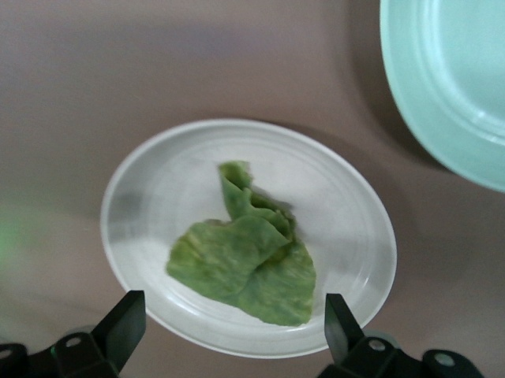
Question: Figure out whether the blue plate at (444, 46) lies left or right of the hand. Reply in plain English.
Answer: Right, that's it.

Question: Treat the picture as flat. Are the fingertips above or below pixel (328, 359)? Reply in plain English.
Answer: The fingertips appear above pixel (328, 359) in the picture.

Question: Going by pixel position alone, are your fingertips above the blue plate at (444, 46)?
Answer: No.

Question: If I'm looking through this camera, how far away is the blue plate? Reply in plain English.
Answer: It's 133 mm away.

